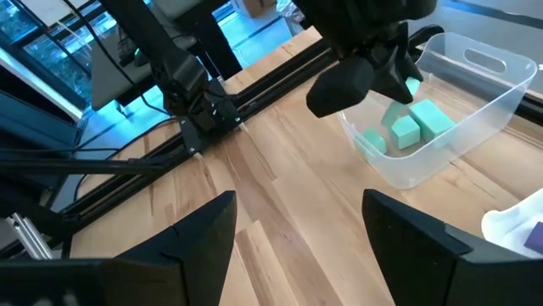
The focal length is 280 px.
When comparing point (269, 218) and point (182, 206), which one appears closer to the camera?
point (269, 218)

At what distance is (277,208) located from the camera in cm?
40.4

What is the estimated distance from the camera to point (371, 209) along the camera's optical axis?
0.317 feet

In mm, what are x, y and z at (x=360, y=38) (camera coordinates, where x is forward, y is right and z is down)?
(255, 78, -107)

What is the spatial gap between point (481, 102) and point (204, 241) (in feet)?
1.463

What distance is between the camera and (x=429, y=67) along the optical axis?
1.486 ft

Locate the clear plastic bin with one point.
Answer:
(458, 127)

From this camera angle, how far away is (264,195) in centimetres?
42.9

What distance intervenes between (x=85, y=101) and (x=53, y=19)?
111.3cm

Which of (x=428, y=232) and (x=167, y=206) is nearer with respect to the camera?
(x=428, y=232)

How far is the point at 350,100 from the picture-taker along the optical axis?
23.7cm

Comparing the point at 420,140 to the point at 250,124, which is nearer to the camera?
the point at 420,140

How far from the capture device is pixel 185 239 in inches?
2.63

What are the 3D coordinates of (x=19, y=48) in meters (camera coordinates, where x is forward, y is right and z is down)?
(2.746, -2.593, -1.065)

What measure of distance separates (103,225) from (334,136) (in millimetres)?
472

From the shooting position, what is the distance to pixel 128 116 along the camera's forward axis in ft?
9.104

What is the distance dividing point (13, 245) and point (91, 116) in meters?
3.116

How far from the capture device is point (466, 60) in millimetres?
392
